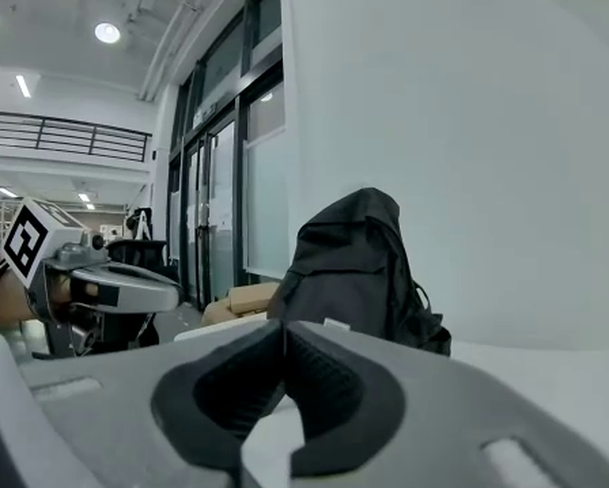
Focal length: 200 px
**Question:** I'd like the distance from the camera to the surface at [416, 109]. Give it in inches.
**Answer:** 25 in

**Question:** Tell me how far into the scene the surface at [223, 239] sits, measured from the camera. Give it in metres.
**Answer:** 2.08 m

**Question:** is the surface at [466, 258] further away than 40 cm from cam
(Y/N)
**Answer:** Y

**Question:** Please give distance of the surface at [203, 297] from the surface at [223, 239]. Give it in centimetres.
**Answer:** 87 cm

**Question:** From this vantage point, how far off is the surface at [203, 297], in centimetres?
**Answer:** 236 cm

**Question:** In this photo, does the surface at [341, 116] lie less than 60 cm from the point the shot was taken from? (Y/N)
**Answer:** N

